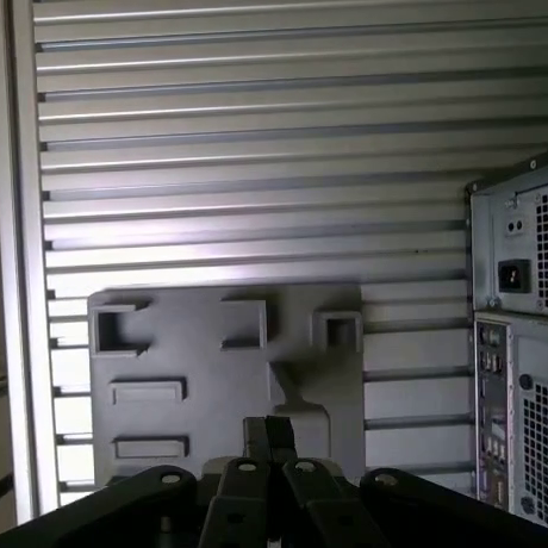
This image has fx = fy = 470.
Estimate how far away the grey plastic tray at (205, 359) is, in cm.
37.3
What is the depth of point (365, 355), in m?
0.38
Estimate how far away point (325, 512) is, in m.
0.09
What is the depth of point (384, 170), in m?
0.37
